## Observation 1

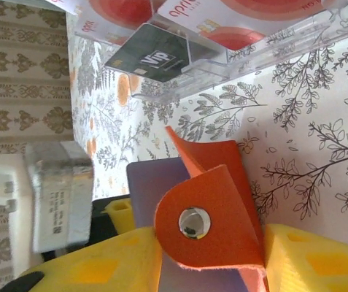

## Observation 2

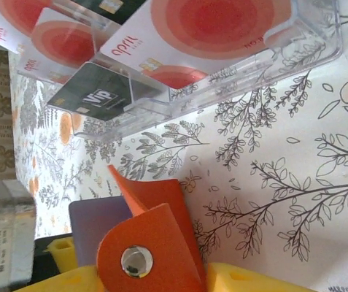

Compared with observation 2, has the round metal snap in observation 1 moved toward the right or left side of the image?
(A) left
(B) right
(B)
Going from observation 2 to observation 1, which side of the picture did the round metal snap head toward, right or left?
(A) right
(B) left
(A)
